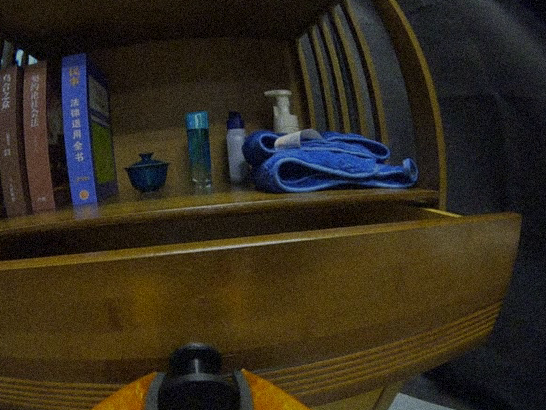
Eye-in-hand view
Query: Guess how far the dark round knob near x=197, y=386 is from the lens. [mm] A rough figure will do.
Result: 95 millimetres from the camera.
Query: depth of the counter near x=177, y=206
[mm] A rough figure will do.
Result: I'd estimate 236 millimetres.
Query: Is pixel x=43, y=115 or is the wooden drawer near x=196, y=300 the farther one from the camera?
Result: Pixel x=43, y=115 is deeper.
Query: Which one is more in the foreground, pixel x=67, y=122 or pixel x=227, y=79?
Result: Pretty sure it's pixel x=67, y=122.
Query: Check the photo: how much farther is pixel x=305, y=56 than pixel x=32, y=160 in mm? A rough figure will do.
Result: Approximately 253 millimetres.
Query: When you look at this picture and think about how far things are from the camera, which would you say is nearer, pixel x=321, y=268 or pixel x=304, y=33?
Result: Pixel x=321, y=268 is the nearer one.
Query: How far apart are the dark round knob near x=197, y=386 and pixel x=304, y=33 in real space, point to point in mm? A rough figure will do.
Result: The distance is about 697 millimetres.
